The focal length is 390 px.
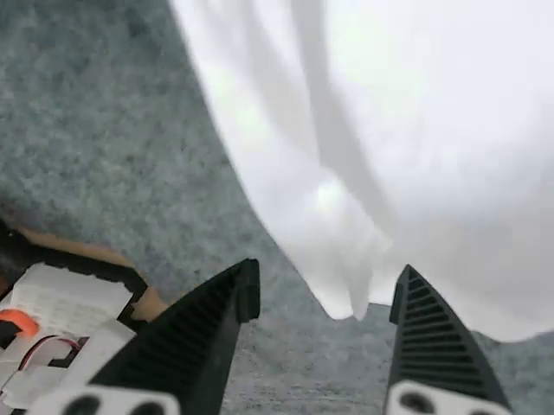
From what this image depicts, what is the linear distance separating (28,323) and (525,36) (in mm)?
250

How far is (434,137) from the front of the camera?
0.12m

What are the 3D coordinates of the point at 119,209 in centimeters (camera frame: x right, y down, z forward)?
(-7.1, 0.1, 16.6)

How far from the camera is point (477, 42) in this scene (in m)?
0.10

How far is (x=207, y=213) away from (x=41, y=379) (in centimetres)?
12.2

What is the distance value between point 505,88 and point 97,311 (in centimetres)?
19.3

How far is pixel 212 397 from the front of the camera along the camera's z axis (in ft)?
0.31

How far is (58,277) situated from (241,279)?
130 millimetres

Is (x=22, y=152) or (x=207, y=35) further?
(x=22, y=152)

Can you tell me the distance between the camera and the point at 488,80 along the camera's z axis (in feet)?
0.34

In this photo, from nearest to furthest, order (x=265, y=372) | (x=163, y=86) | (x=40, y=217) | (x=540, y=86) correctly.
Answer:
(x=540, y=86), (x=163, y=86), (x=40, y=217), (x=265, y=372)

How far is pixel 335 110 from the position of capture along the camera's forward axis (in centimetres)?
11.7

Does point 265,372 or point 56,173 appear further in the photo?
point 265,372

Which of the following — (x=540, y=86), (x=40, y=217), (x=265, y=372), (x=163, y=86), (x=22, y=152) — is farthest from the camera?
(x=265, y=372)

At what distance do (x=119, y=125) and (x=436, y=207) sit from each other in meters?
0.11

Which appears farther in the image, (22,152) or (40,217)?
(40,217)

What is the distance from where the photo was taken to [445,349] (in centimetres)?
8.6

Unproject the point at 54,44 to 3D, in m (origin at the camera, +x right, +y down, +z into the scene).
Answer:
(-0.075, -0.053, 0.126)

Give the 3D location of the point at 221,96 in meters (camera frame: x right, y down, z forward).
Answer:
(-0.020, -0.035, 0.123)

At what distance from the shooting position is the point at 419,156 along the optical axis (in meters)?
0.12

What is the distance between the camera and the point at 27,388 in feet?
0.59

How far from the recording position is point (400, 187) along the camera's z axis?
127 mm

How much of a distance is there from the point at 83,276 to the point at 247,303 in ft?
0.40
